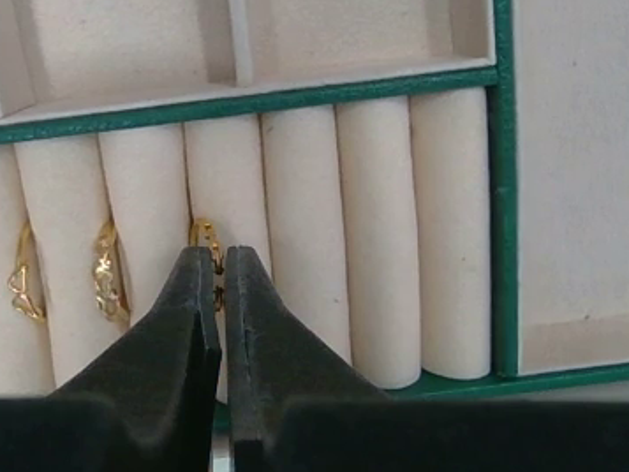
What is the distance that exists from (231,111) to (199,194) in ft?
0.061

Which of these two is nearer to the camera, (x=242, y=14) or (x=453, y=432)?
(x=453, y=432)

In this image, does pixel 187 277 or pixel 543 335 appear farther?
pixel 543 335

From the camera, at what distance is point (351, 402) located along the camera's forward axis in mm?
35

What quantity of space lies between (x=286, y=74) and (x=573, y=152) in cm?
6.8

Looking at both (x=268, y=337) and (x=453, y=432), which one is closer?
(x=453, y=432)

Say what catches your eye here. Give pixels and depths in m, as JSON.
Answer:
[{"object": "box", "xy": [497, 97], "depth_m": 0.150}]

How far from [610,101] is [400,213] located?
55mm

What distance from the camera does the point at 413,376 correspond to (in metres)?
0.168

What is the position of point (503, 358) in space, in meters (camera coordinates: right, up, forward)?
(0.039, -0.025, 0.167)

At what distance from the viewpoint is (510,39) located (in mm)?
147

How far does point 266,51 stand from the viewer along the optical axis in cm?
15.7

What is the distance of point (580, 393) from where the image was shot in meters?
0.170

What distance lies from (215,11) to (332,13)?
24 millimetres

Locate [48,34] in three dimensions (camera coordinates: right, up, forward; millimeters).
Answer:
(-55, 42, 151)

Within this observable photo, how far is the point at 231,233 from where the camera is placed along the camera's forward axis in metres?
0.153

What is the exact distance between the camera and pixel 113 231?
5.93 inches

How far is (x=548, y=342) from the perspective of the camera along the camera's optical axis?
0.584ft
